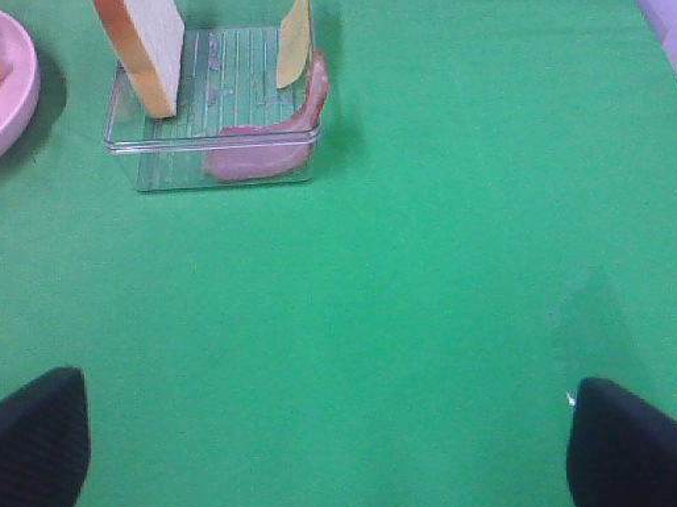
Weighing the spot at pixel (420,283) against the spot at pixel (227,474) for camera distance, the nearer is the spot at pixel (227,474).
The range offset of the spot at pixel (254,55) beyond the spot at pixel (289,213) is 92 millimeters.
From the lens, the spot at pixel (25,410) is about 97 millimeters away.
The z-distance from the camera to the spot at pixel (129,291) is 395 millimeters.
Looking through the camera, the spot at pixel (24,285) is about 400 millimeters away.
